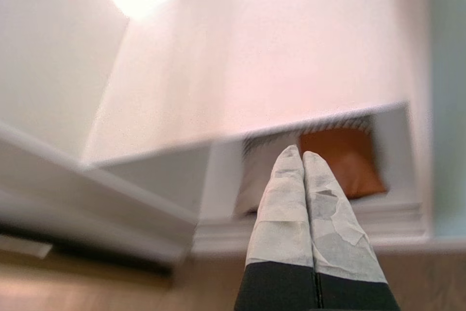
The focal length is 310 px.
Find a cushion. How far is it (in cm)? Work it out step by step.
Location: (347, 160)
Edge pixels: (331, 128), (351, 199)
Size in pixels = sqrt((351 - 331)^2 + (199 - 128)^2) = 74 px
Physical size: about 20.4 cm
Distance = focal length * physical size / size in pixels = 310 * 20.4 / 74 = 85.5 cm
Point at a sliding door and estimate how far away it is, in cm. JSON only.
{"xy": [296, 65], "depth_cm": 54.6}
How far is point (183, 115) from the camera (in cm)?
62.0
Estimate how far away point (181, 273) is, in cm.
112.7
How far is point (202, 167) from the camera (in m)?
1.130
